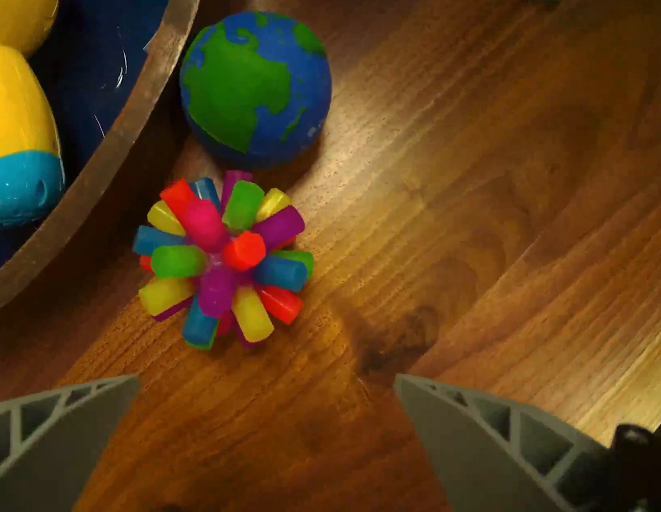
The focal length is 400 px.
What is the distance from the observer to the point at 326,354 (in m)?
0.196

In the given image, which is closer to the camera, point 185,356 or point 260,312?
point 260,312

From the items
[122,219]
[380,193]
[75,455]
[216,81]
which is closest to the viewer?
[75,455]

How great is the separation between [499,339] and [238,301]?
0.439 ft

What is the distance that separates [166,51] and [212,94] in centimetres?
3.9

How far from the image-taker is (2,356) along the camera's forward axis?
0.186 meters

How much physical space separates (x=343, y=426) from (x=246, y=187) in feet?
0.424

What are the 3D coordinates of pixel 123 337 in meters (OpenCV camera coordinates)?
(-0.108, 0.043, 0.191)

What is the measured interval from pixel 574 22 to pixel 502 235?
0.133 m

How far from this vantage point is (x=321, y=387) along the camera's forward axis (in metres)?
0.196

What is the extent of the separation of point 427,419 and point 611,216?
17.6 centimetres

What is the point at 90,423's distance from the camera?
7.8cm

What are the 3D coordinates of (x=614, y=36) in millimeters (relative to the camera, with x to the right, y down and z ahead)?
(167, -127, 212)

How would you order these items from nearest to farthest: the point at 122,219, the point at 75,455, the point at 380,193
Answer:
1. the point at 75,455
2. the point at 122,219
3. the point at 380,193

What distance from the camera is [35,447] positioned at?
0.196ft

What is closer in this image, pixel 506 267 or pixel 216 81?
pixel 216 81

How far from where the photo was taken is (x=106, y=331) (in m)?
0.191

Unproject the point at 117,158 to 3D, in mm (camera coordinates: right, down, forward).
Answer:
(-87, -42, 151)

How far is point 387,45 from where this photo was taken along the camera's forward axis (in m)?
0.204

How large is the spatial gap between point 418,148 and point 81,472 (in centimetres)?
19.2

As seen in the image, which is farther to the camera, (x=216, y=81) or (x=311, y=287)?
(x=311, y=287)

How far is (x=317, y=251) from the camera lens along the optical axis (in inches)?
7.80

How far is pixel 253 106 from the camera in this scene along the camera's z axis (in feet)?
0.458
